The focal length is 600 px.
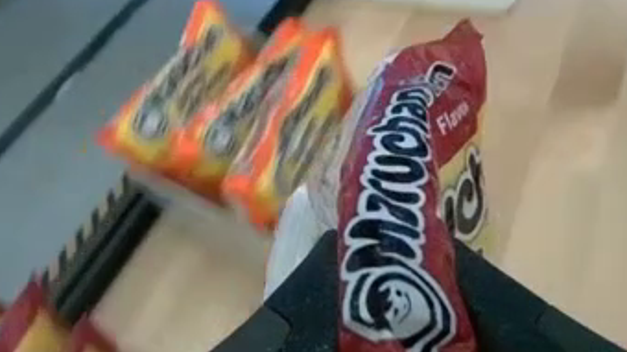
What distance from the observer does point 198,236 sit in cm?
42.5

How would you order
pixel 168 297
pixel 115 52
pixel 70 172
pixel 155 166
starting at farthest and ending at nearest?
pixel 115 52 → pixel 70 172 → pixel 168 297 → pixel 155 166

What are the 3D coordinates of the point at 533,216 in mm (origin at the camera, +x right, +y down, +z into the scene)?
(146, 27, 394)

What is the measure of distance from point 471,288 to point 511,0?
19.35 inches

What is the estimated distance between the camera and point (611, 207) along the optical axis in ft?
1.278

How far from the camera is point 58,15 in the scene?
7.290 ft

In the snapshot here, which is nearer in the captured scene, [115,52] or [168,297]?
[168,297]

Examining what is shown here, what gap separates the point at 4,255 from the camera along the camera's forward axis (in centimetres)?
154.3

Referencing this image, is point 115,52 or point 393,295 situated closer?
point 393,295

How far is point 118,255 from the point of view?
1.391 ft

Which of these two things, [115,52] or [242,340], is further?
[115,52]

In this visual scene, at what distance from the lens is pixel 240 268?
408 millimetres

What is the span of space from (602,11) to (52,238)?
56.19 inches

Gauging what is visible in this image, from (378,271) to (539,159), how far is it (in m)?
0.374

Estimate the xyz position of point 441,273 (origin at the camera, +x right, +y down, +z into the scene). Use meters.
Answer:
(0.018, 0.013, 0.083)

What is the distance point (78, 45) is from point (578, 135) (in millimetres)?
1987

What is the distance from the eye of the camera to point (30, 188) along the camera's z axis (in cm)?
167.6

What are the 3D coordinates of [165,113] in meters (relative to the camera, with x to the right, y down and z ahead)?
(-0.092, -0.039, 0.371)

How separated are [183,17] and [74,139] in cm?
59.6

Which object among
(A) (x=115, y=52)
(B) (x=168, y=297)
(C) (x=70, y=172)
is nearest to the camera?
(B) (x=168, y=297)

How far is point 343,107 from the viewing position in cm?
38.3

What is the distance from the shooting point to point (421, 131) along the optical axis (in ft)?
0.358
